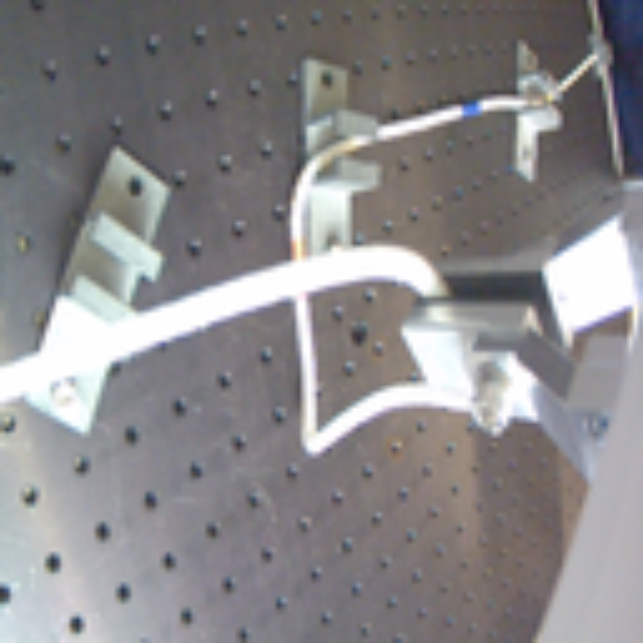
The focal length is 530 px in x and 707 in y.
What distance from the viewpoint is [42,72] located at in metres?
0.198

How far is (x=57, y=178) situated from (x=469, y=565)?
1.122ft

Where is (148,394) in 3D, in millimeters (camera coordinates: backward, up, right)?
(-230, -25, -76)

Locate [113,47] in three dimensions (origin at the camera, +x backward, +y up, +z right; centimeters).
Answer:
(-21.5, 9.3, -9.2)

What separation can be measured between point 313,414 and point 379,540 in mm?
86

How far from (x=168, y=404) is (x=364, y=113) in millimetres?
173

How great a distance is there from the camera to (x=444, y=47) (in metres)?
0.358

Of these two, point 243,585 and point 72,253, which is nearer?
point 72,253

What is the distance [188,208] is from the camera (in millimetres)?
240

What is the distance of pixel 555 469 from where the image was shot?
46.2 cm

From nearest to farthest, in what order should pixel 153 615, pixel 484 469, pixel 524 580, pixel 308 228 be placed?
pixel 153 615 → pixel 308 228 → pixel 484 469 → pixel 524 580

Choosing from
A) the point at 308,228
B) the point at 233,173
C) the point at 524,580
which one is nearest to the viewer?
the point at 233,173

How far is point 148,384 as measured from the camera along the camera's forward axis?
23.0 centimetres

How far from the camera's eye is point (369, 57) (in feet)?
1.021

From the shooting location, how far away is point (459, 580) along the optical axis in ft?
1.216

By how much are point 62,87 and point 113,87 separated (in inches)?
0.91

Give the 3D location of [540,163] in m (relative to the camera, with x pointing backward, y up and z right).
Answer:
(-0.439, 0.106, 0.201)

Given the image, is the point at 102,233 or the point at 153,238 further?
the point at 153,238

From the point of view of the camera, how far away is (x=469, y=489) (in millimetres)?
374

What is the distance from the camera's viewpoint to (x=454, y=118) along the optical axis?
35.3cm

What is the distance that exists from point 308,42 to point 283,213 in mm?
77

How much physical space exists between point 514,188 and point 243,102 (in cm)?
25.2

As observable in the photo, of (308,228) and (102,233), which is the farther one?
(308,228)
